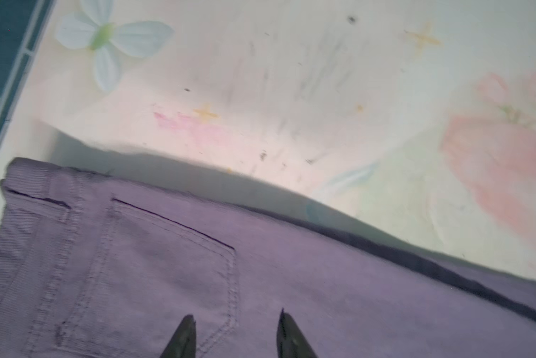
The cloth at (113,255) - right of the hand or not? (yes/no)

no

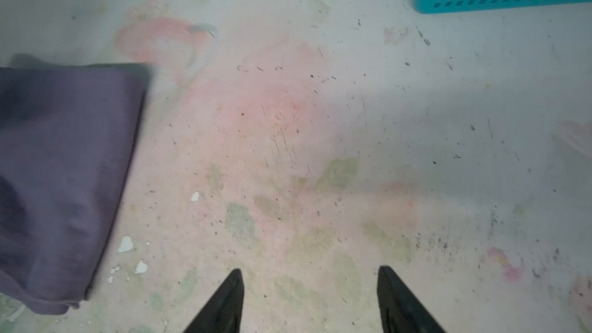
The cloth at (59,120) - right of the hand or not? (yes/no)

no

